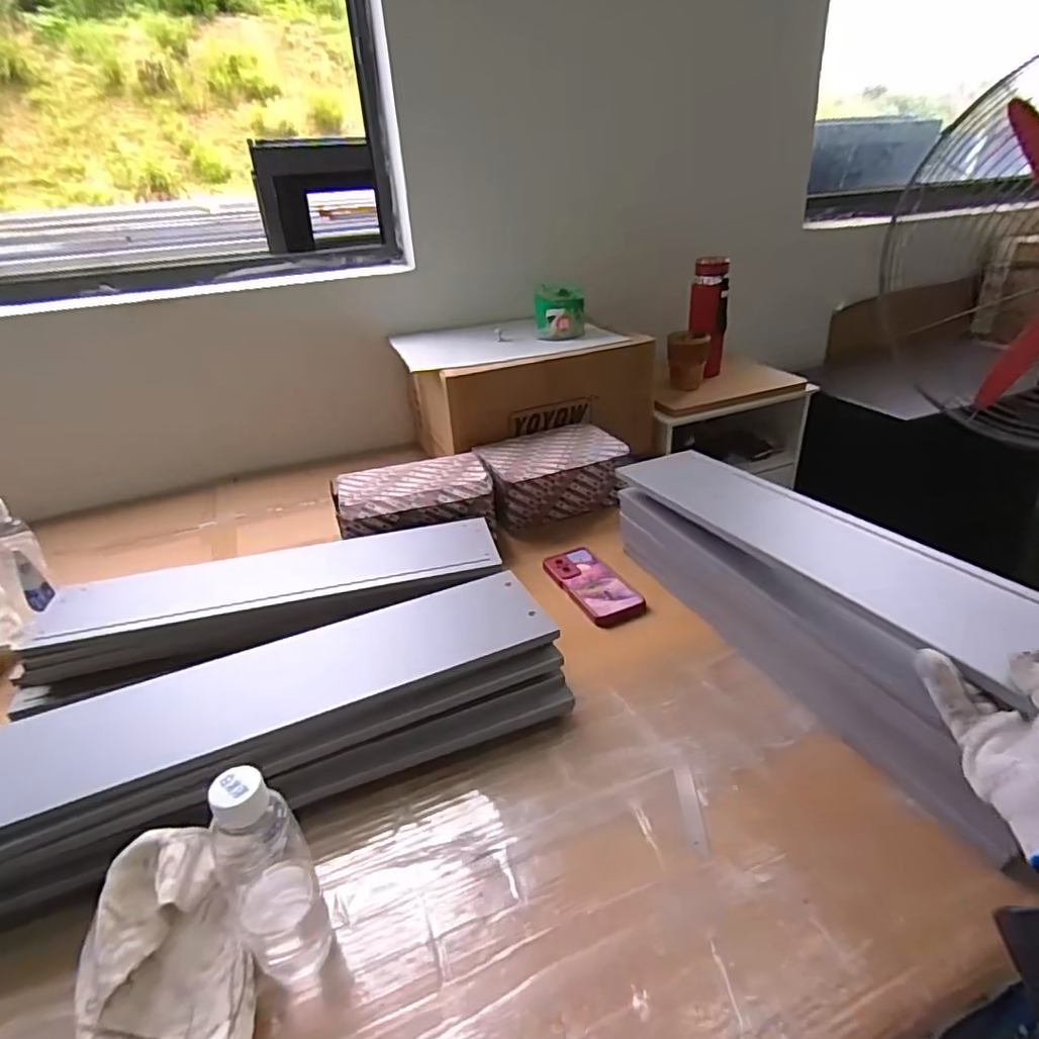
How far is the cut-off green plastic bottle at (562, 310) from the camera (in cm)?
125.9
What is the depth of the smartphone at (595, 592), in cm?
87.7
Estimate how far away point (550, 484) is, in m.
1.048
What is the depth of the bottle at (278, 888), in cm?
43.1
